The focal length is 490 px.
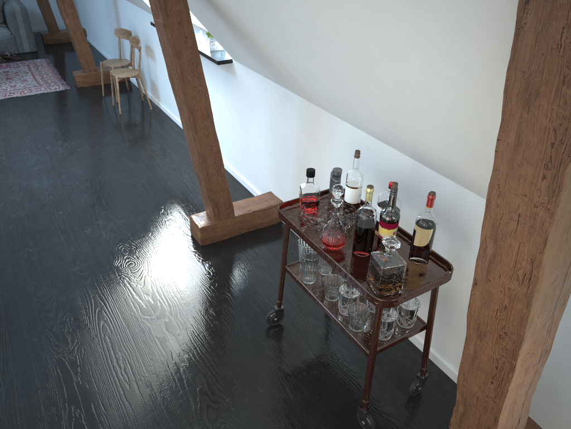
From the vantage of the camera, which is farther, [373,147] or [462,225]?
[373,147]

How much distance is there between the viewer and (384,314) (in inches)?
80.6

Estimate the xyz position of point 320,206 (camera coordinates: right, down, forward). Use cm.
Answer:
(16, -3, 220)

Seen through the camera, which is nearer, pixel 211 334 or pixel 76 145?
pixel 211 334

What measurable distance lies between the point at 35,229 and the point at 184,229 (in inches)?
39.3

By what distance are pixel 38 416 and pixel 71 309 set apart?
0.66m

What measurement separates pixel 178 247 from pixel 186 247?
0.17ft

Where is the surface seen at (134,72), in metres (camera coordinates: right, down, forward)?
(-1.54, -1.44, 5.04)

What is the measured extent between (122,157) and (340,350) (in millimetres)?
2715

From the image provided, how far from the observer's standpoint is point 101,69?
536cm

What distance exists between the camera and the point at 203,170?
9.71ft

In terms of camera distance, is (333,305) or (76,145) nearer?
(333,305)

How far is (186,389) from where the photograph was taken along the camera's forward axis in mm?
2285

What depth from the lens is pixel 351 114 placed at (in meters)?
2.34

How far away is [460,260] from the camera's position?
212cm

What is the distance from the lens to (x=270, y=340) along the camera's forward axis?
8.35 feet

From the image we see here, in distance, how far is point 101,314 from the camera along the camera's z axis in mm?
2674

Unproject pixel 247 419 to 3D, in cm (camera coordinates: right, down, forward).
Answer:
(-17, 89, 216)

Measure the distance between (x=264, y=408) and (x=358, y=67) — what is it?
1499mm

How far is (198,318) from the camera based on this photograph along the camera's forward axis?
8.74ft

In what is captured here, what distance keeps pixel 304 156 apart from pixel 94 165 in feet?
6.75

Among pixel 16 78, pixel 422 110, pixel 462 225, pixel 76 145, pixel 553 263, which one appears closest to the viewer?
pixel 553 263

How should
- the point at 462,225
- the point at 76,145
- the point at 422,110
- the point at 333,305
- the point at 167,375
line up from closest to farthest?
the point at 422,110, the point at 462,225, the point at 333,305, the point at 167,375, the point at 76,145
